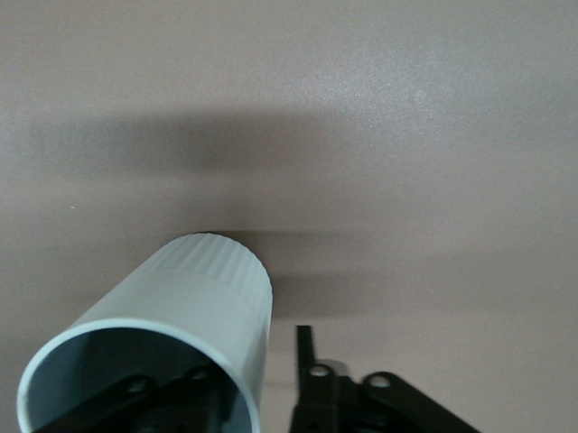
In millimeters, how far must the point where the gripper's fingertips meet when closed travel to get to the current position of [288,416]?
105

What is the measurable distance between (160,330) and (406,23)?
17.4 cm

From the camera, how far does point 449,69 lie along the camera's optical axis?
0.173 m

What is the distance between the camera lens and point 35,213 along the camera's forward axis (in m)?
0.203

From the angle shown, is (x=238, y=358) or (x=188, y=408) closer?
(x=188, y=408)

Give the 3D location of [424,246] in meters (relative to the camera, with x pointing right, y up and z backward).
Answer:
(0.076, -0.016, -0.199)

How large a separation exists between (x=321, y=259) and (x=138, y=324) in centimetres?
11.2

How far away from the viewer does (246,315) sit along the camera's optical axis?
5.91 inches

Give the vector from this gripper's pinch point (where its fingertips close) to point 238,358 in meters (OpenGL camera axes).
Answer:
(-0.008, 0.009, 0.038)

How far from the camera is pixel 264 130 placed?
0.185 metres

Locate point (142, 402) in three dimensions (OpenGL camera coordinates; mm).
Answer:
(-45, -56, -105)

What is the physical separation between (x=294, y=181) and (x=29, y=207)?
0.156 m

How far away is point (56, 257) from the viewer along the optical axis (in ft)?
0.690

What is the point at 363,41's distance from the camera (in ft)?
0.563

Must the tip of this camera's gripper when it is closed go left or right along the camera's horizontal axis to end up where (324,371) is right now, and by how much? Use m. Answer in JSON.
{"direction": "right", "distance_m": 0.022}

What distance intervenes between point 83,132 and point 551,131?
0.248 meters

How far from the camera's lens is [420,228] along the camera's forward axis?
196 millimetres

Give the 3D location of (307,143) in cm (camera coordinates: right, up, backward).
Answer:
(0.9, 3.9, -18.6)

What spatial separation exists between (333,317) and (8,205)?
0.203 meters

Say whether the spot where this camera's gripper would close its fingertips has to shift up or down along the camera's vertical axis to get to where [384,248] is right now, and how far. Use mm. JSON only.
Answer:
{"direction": "up", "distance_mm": 42}

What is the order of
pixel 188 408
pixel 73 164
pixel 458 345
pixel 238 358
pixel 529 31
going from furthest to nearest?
pixel 458 345 > pixel 73 164 > pixel 529 31 > pixel 238 358 > pixel 188 408

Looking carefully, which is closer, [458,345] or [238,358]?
[238,358]

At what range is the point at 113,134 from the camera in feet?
0.620

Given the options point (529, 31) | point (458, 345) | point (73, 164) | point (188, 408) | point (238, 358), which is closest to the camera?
point (188, 408)

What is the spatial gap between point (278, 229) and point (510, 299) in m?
0.144

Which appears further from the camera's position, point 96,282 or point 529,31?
point 96,282

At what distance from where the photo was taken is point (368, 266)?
204mm
